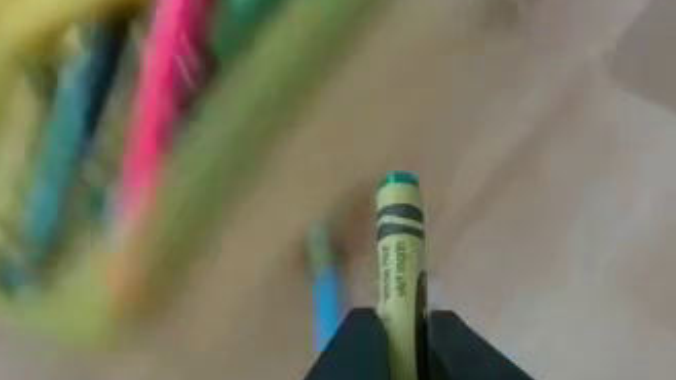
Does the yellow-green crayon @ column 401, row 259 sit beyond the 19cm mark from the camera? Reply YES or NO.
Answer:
NO
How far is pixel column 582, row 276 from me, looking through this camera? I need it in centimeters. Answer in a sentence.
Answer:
The distance from the camera to pixel column 582, row 276 is 18.1cm.
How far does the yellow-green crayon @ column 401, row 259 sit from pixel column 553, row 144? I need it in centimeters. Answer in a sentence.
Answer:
The distance separating pixel column 553, row 144 and the yellow-green crayon @ column 401, row 259 is roughly 11.8cm.
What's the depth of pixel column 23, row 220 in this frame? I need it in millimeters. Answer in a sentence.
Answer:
Seen from the camera, pixel column 23, row 220 lies at a depth of 210mm.
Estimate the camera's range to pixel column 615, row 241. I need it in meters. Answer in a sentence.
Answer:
Pixel column 615, row 241 lies at roughly 0.185m from the camera.
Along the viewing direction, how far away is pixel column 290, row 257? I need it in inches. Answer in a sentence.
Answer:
The distance from the camera to pixel column 290, row 257 is 7.7in.
